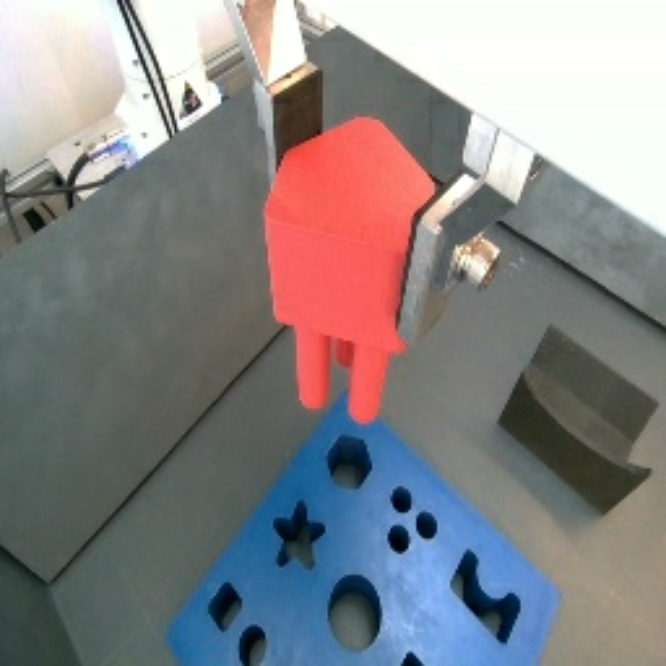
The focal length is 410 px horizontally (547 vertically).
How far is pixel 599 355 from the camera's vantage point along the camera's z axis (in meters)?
0.492

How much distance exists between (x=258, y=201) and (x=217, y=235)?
0.204 ft

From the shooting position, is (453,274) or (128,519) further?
(128,519)

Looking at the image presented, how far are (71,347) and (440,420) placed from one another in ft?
1.260

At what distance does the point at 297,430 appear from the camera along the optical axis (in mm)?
454

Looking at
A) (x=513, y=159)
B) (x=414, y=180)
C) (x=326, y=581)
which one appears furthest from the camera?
(x=326, y=581)

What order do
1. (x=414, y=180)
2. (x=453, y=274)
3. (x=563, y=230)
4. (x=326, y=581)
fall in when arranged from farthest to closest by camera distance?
1. (x=563, y=230)
2. (x=326, y=581)
3. (x=414, y=180)
4. (x=453, y=274)

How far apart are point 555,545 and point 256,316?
36.5cm

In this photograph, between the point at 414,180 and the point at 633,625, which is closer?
the point at 414,180

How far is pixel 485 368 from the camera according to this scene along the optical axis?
1.598 ft

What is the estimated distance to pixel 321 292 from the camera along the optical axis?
0.144 meters

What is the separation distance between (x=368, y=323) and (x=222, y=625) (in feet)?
0.991

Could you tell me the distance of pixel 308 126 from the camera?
0.500 feet

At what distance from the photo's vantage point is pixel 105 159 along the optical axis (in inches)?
26.26

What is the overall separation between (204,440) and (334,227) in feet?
1.194

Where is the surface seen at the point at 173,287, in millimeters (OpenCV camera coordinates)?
(-164, -39, 438)

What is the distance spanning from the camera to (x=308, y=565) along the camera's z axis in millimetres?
385

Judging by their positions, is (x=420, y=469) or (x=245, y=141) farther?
(x=245, y=141)

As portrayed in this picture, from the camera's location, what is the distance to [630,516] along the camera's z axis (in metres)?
0.402

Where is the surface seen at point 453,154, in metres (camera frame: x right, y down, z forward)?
(0.198, -0.209, 0.625)

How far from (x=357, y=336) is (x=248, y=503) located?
0.308 meters

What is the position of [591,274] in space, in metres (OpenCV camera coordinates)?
(0.354, -0.061, 0.535)

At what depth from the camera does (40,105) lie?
754 mm
